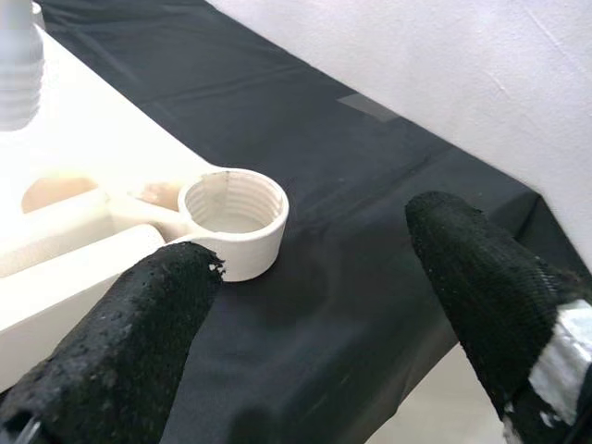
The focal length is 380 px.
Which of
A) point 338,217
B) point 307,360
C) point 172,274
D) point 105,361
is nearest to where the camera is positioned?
point 105,361

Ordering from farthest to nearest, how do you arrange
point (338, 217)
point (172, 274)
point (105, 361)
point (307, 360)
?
1. point (338, 217)
2. point (307, 360)
3. point (172, 274)
4. point (105, 361)

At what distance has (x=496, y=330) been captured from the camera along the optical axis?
0.069 meters

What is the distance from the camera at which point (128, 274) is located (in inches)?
3.02

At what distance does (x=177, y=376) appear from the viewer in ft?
0.259

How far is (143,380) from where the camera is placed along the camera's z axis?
0.214ft

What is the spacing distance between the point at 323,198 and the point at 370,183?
0.052 m

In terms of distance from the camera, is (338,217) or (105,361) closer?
(105,361)

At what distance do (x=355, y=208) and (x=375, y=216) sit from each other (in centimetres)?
1.7

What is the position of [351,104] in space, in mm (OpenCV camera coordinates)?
(59, -137, 435)

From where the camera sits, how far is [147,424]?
2.64 inches

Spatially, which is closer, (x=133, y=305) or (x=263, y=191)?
(x=133, y=305)

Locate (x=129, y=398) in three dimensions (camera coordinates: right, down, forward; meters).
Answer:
(-0.028, 0.028, 0.061)

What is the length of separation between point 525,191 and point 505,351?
324 millimetres

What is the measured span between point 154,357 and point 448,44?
37.2cm

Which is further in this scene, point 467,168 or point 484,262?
point 467,168

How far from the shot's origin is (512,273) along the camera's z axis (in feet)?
0.207

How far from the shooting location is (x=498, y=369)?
0.227 ft

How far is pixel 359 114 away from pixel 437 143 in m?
0.091

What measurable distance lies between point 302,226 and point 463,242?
0.717 ft

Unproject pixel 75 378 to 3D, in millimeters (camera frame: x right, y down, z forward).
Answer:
(-32, 22, 54)

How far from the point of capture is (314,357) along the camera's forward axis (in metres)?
0.209

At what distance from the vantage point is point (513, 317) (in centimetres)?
6.4
